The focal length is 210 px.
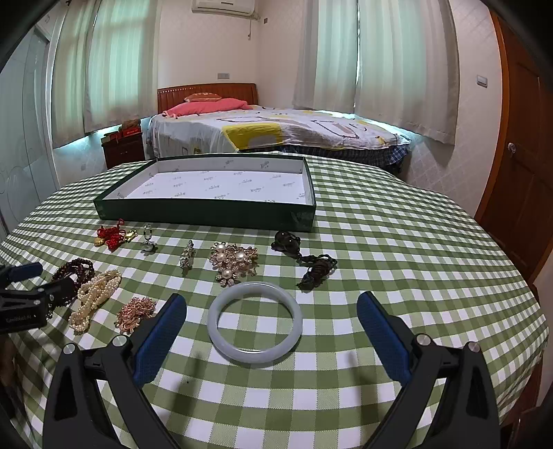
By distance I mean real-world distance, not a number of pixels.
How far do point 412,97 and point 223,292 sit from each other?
173.4 centimetres

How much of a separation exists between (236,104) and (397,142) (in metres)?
1.709

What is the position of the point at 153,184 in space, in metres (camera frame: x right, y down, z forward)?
(-0.235, -0.105, 0.369)

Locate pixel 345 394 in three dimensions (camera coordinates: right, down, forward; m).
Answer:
(0.048, 0.099, 0.100)

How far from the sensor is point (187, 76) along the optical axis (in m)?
1.918

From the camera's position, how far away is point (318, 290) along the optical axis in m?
0.176

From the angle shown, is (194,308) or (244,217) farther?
(244,217)

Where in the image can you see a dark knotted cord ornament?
(307, 263)

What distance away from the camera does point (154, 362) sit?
0.068 metres

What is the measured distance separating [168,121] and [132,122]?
0.826 meters

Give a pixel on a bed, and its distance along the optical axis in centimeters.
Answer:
(276, 133), 67.2 centimeters

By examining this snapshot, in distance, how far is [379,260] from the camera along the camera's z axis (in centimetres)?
20.8

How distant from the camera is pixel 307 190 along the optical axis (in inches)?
11.95

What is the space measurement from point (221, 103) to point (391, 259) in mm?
2380

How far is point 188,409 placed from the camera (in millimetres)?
90

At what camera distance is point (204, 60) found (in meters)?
1.912

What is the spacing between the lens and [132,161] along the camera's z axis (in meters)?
1.794

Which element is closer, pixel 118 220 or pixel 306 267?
pixel 306 267

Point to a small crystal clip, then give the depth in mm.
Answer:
(187, 257), 194 mm

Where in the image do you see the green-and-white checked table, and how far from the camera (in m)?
[397,258], 0.210 m

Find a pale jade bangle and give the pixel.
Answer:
(254, 355)

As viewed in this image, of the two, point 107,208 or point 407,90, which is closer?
point 107,208
